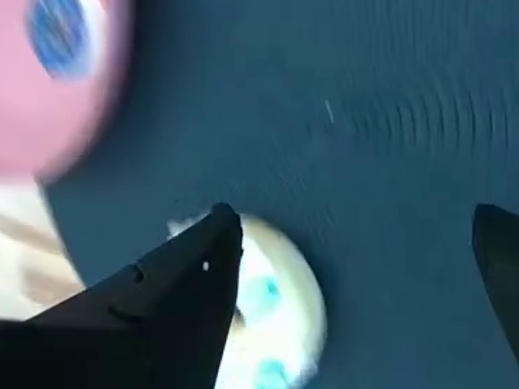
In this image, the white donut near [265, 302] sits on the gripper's left.
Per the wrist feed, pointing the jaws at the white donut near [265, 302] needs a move down.
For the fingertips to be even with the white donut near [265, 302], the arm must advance 5.9 cm.
